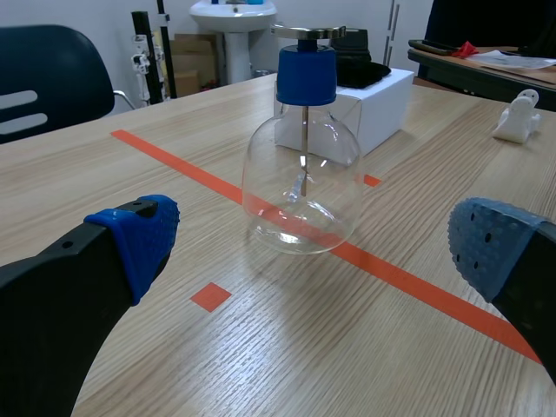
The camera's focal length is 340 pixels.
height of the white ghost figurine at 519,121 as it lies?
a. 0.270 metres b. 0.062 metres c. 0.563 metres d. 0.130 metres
b. 0.062 metres
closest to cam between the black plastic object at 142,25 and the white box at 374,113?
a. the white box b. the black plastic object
a. the white box
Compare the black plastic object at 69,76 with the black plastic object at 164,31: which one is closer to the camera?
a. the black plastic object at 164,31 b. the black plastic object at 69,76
b. the black plastic object at 69,76
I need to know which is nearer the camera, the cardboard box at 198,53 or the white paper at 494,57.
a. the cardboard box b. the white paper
b. the white paper
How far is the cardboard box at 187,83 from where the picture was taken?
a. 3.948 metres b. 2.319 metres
b. 2.319 metres
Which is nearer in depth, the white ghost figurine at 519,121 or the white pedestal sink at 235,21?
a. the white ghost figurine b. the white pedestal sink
a. the white ghost figurine
